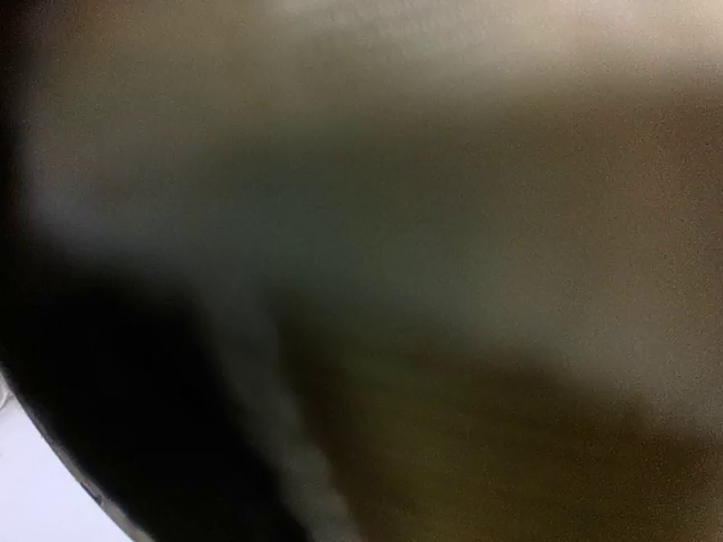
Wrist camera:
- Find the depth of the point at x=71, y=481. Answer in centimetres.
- 16.4 centimetres
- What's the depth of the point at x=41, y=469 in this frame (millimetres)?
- 171 millimetres
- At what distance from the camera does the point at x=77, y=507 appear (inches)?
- 5.9 inches
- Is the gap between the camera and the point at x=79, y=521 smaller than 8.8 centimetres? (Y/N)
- N
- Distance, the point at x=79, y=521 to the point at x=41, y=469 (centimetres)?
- 6.2 centimetres
